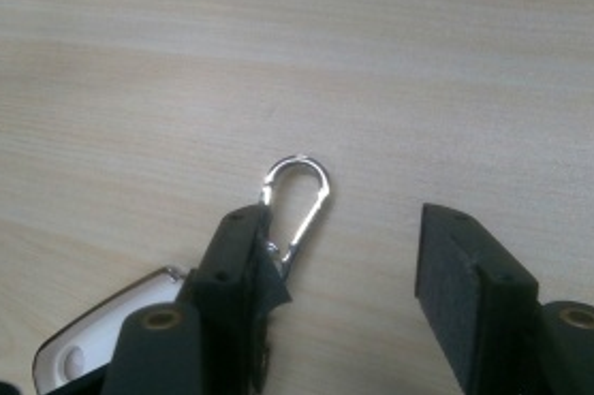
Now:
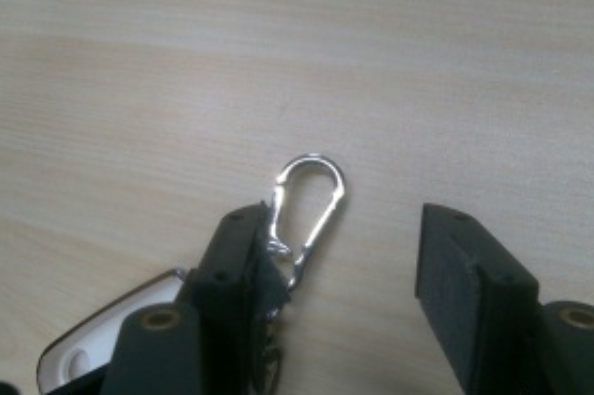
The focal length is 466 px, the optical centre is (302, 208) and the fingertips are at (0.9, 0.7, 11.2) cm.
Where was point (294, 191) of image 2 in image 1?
[281, 191]
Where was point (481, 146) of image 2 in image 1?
[461, 146]
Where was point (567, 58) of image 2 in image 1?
[542, 62]
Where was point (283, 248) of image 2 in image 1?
[270, 246]
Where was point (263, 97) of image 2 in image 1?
[252, 100]
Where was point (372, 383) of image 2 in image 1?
[359, 376]
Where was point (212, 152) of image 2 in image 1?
[202, 153]
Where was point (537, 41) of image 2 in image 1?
[514, 46]
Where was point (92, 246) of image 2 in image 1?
[86, 246]
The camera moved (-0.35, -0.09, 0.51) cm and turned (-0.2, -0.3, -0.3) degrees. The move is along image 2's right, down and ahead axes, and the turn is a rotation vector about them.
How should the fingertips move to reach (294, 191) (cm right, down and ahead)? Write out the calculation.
In image 1: (281, 191)
Lens distortion: small
Without the rotation = (281, 191) rotated by (0.2, 0.3, 0.3) degrees = (284, 189)
Parallax in x = 284 - 294 = -10 px
Pixels from centre = 284 - 302 = -18 px
Depth = (focal length × move right - pixels from centre × move ahead) / parallax = (466 × (-0.35) - (-18) × 0.51) / (-10) = (-163.1 - (-9.18)) / (-10) = -153.92 / (-10) = 15.4 cm
Right of the camera = (x - centre x) × depth / focal length = (294 - 302) × 15.4 / 466 = -0.3 cm
Down from the camera = (y - centre y) × depth / focal length = (191 - 208) × 15.4 / 466 = -0.6 cm
From the fingertips = (right, down, depth) - fingertips = (-0.3, -0.6, 15.4) - (0.9, 0.7, 11.2) = (-1.2, -1.3, 4.2) cm
Between the fingers? no
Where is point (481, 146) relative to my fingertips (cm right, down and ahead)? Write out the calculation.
In image 1: (461, 146)
Lens distortion: small
Without the rotation = (461, 146) rotated by (0.2, 0.3, 0.3) degrees = (464, 145)
Parallax in x = 464 - 481 = -17 px
Pixels from centre = 464 - 302 = 162 px
Depth = (focal length × move right - pixels from centre × move ahead) / parallax = (466 × (-0.35) - 162 × 0.51) / (-17) = (-163.1 - 82.62) / (-17) = -245.72 / (-17) = 14.5 cm
Right of the camera = (x - centre x) × depth / focal length = (481 - 302) × 14.5 / 466 = 5.6 cm
Down from the camera = (y - centre y) × depth / focal length = (146 - 208) × 14.5 / 466 = -1.9 cm
From the fingertips = (right, down, depth) - fingertips = (5.6, -1.9, 14.5) - (0.9, 0.7, 11.2) = (4.7, -2.6, 3.3) cm
Between the fingers? no
